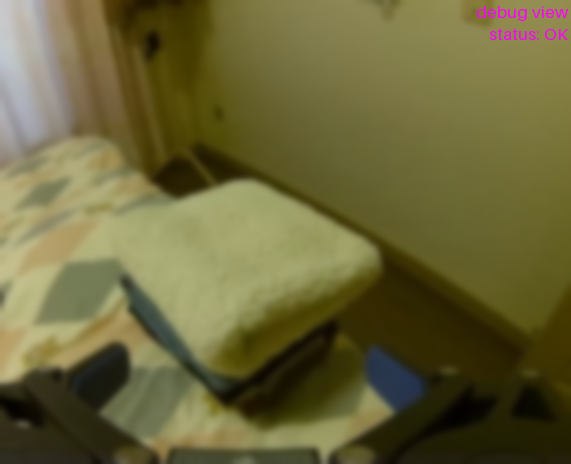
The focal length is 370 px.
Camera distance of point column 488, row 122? 0.98 m
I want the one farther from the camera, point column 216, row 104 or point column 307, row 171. point column 216, row 104
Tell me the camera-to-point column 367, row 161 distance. 1.43 m
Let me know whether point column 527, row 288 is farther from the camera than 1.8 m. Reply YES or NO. NO
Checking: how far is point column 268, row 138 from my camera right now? 1.84 m
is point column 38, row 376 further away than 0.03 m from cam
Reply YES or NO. YES
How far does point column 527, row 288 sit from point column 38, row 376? 1.36 m
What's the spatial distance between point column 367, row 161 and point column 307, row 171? 0.37 m
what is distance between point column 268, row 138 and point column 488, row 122 1.11 m
